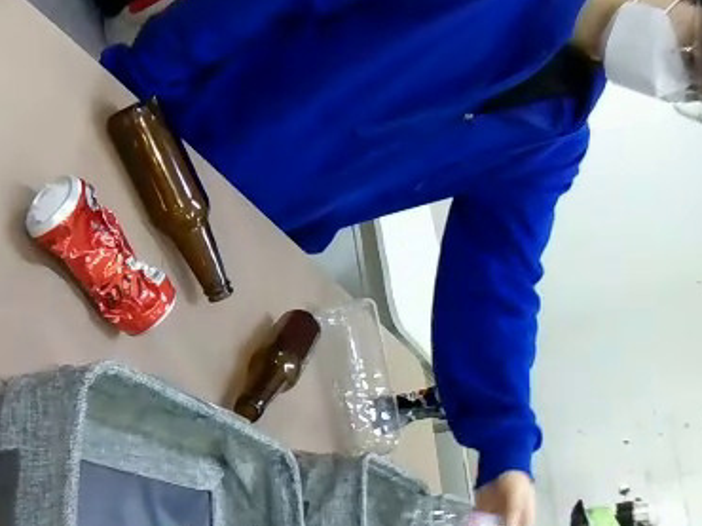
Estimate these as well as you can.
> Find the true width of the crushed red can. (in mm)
Approximately 44 mm.
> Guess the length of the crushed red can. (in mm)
Approximately 126 mm.
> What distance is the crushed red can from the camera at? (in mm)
Approximately 488 mm.
